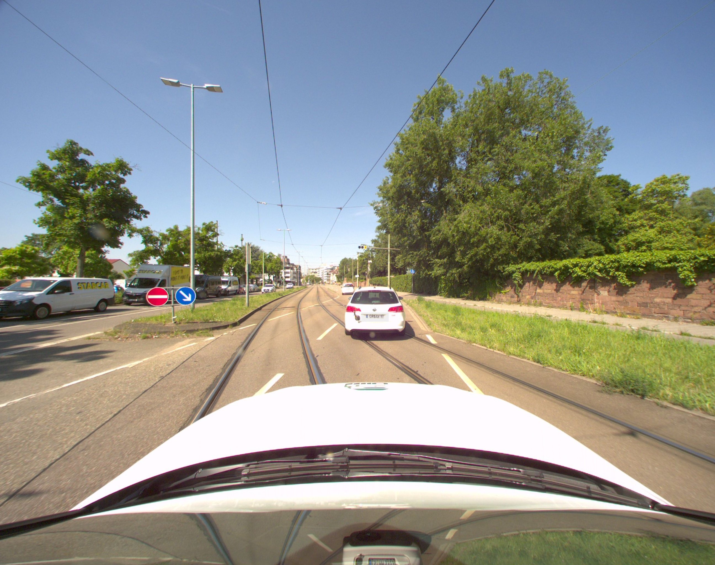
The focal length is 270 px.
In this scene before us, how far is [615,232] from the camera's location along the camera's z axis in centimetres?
5184

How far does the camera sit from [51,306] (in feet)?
40.6

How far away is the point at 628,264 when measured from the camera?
10578mm

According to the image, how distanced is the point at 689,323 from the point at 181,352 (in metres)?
15.4

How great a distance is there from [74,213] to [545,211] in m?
29.9

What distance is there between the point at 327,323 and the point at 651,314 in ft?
40.4

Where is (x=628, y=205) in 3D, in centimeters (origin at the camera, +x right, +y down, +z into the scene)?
(5269, -1482, 5306)

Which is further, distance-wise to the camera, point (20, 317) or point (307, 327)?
point (20, 317)

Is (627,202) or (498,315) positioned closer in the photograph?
(498,315)

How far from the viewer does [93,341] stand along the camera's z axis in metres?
7.12

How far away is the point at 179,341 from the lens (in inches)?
280

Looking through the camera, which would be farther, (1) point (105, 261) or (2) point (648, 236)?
(1) point (105, 261)

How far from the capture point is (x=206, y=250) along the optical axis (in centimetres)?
3457

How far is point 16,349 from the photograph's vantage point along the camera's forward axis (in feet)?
20.7

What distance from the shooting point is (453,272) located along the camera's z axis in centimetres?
1988

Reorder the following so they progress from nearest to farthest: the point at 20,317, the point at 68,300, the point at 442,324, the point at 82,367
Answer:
the point at 82,367, the point at 442,324, the point at 20,317, the point at 68,300

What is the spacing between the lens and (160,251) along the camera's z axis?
2679 cm

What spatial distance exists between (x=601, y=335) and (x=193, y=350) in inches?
393

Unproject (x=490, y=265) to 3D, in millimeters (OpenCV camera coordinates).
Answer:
(9157, -1072, 19083)

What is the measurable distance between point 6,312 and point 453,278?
26.1 meters

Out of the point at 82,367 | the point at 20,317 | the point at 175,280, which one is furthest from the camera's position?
the point at 175,280

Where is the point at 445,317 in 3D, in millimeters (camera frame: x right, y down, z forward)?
(3297, 1441, 10697)

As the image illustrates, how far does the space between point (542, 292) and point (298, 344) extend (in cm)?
1441
